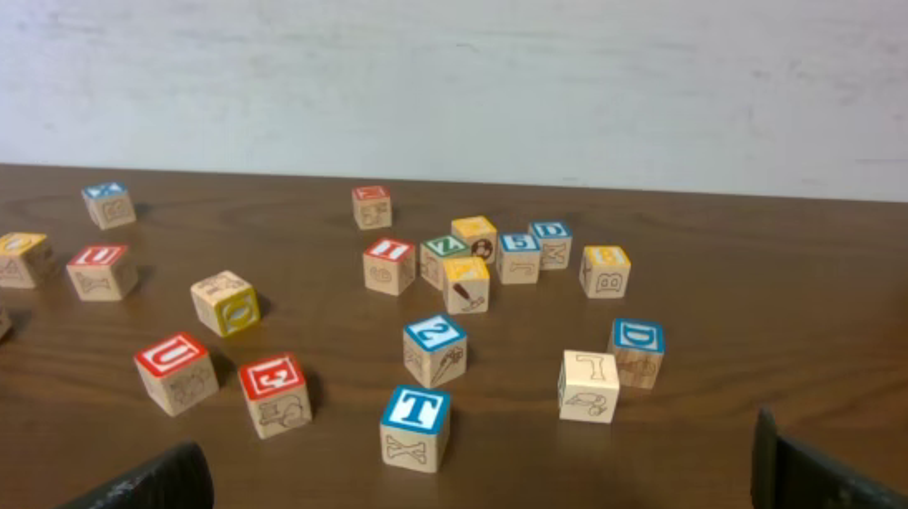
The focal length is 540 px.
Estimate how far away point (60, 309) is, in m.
0.381
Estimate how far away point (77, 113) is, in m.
0.564
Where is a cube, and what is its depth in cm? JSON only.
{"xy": [414, 425], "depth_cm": 26.9}
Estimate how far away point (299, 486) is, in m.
0.272
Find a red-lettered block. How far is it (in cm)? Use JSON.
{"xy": [175, 365], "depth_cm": 29.6}
